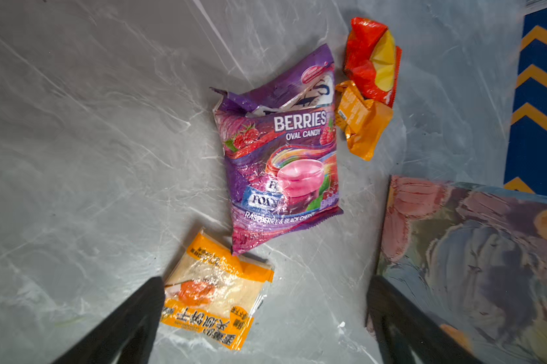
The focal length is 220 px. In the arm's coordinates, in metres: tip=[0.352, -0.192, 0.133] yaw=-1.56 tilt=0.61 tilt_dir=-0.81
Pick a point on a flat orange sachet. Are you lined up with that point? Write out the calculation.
Flat orange sachet: pixel (212, 291)
Going straight down, the gripper lands at: (204, 217)
Error right in the picture ≈ 0.001 m
Error up in the picture ≈ -0.055 m
Picture right, in the arm's axes = (cos(yaw), sin(yaw)) = (cos(-1.56), sin(-1.56)) = (0.011, -1.000)
Picture up, in the arm's axes = (-sin(yaw), cos(yaw)) = (1.000, 0.011)
Move = error right × picture right + error up × picture up = 0.001 × (0.011, -1.000) + (-0.055) × (1.000, 0.011) = (-0.055, -0.002) m
Target = tip + move = (0.352, -0.192) + (-0.055, -0.002) = (0.297, -0.194) m
Distance to move = √((-0.055)² + (-0.002)²) = 0.055 m
Lined up (within 0.02 m)? 0.055 ≥ 0.02, so no
